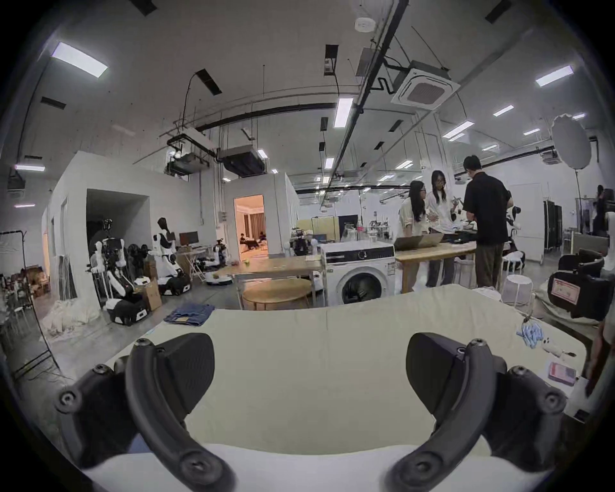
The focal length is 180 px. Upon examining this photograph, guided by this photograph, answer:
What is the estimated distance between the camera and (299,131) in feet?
21.732

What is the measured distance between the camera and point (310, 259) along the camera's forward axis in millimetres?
1731

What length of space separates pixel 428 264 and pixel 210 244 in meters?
5.949

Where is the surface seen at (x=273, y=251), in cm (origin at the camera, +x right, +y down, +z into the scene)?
(-122.2, 15.9, 633.2)

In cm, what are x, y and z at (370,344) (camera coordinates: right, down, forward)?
(24.8, 38.8, 62.7)

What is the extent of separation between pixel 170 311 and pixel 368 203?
8.303 meters

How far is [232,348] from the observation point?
2.153 feet

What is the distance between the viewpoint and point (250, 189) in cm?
611.8

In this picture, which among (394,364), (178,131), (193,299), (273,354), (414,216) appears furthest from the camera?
(178,131)

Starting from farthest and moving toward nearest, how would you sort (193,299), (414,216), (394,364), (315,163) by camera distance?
(315,163)
(193,299)
(414,216)
(394,364)

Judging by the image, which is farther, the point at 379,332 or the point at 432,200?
the point at 432,200

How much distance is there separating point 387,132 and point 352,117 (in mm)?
4447

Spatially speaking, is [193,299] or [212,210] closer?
[193,299]

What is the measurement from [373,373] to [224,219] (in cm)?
657.5

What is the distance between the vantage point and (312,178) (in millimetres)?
8369

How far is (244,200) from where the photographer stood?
6493 millimetres

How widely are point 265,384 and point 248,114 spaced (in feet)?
14.527

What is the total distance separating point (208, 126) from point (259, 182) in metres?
2.993

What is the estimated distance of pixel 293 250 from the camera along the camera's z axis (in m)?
2.852

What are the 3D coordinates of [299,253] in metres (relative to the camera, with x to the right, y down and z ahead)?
(-0.132, 0.105, 2.815)

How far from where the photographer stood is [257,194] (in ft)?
20.128

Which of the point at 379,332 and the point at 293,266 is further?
the point at 293,266

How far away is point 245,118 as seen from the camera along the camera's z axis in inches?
126.54
